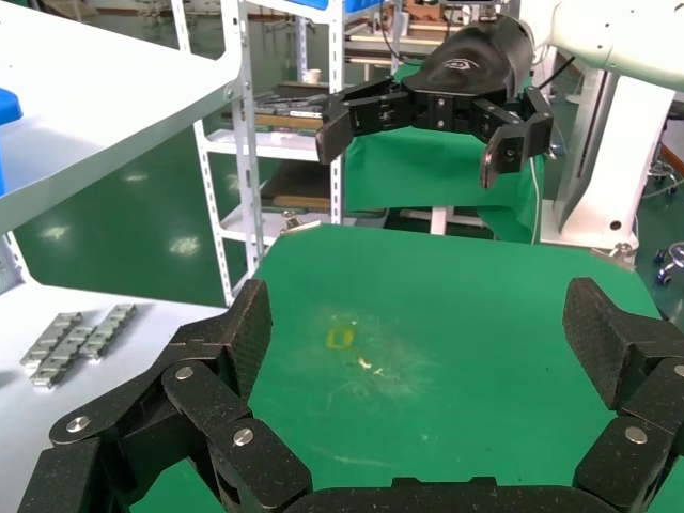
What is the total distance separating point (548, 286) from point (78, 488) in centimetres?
71.0

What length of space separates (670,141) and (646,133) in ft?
6.66

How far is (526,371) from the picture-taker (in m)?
0.55

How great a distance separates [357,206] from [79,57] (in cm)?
95.1

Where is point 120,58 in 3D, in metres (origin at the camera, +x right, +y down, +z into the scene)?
(-0.259, -0.234, 0.572)

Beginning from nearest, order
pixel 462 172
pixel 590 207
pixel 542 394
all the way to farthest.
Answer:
1. pixel 542 394
2. pixel 462 172
3. pixel 590 207

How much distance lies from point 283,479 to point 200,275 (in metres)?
2.15

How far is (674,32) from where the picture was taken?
1.496 feet

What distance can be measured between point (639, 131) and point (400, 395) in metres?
1.57

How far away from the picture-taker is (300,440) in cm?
47.5

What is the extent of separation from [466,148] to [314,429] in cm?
102.8

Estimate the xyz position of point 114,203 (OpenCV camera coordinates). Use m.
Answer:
(-1.242, -0.290, 2.676)

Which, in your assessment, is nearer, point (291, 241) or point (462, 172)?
point (291, 241)

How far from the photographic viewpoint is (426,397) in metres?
0.52

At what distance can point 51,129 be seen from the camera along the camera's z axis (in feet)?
1.34

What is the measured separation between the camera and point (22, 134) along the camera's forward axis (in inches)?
15.73

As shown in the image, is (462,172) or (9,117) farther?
(462,172)

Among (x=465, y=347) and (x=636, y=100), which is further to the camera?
(x=636, y=100)

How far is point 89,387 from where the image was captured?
0.68 meters

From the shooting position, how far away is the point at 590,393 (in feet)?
1.70

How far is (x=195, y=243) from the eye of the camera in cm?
234.2

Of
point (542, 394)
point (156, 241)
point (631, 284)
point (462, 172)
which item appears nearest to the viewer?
point (542, 394)

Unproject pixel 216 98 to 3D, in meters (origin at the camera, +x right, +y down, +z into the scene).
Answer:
(-0.137, -0.174, 0.527)
